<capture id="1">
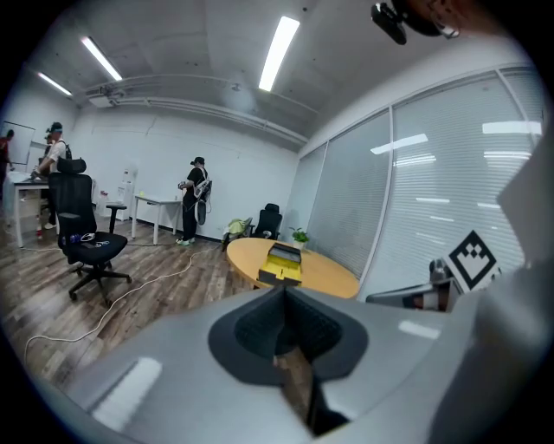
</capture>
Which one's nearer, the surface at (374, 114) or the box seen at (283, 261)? the box seen at (283, 261)
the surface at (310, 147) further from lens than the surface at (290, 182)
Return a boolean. false
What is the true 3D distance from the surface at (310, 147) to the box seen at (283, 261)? roughly 250 centimetres
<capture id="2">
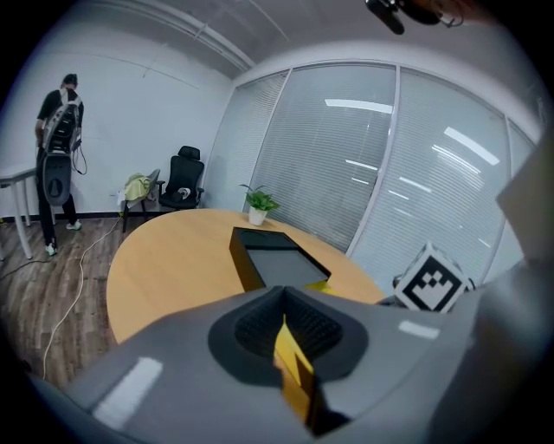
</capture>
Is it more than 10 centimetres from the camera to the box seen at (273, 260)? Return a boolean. true
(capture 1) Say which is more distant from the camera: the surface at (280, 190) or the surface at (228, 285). the surface at (280, 190)
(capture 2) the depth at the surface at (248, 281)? roughly 26 centimetres
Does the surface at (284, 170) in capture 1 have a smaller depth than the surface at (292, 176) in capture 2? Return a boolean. false
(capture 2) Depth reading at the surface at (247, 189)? roughly 134 centimetres
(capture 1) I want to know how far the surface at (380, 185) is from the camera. roughly 93 centimetres
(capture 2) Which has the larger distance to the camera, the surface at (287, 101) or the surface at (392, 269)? the surface at (287, 101)
